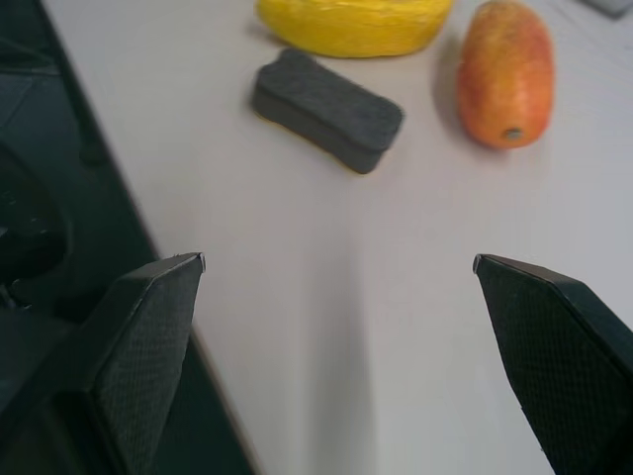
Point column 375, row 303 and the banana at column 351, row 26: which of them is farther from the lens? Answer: The banana at column 351, row 26 is further.
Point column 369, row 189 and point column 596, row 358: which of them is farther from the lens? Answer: Point column 369, row 189 is further.
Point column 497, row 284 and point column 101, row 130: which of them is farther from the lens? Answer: Point column 101, row 130 is further.
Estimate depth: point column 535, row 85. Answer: It's about 8 inches away.
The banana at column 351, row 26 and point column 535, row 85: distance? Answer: Approximately 4 inches.
